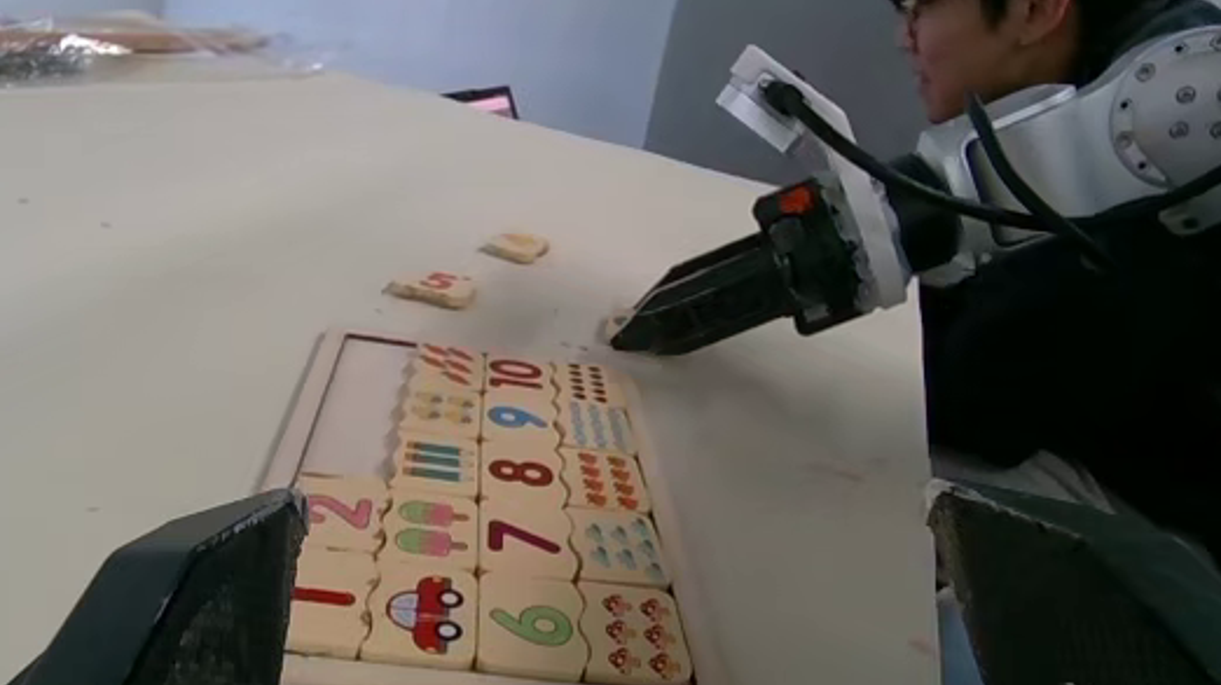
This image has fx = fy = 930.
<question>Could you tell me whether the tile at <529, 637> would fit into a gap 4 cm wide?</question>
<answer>yep</answer>
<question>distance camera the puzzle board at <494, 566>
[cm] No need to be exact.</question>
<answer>Maybe 26 cm.</answer>
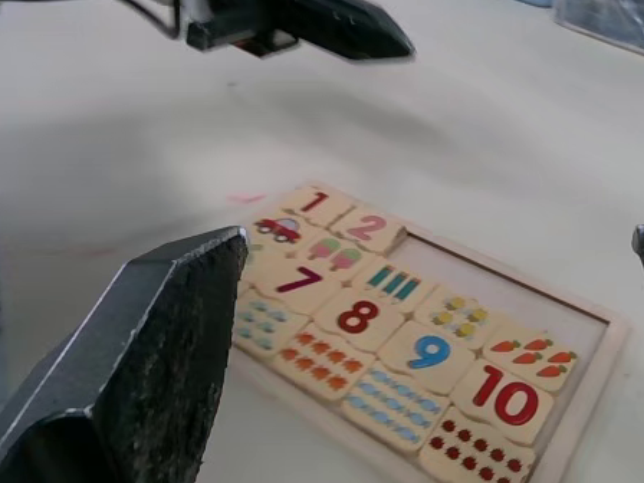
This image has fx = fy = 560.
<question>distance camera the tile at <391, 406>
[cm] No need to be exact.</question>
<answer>Maybe 21 cm.</answer>
